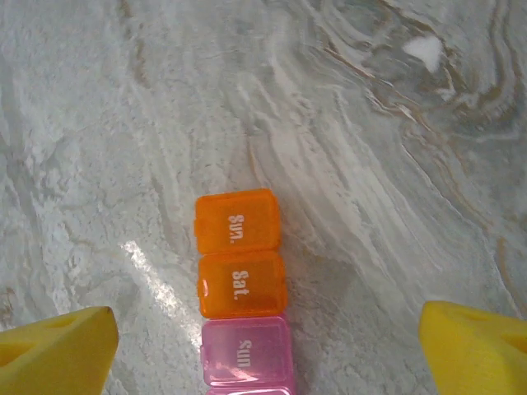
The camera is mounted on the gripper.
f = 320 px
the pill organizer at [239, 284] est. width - 1 inch
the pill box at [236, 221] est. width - 1 inch
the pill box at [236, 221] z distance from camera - 6 inches
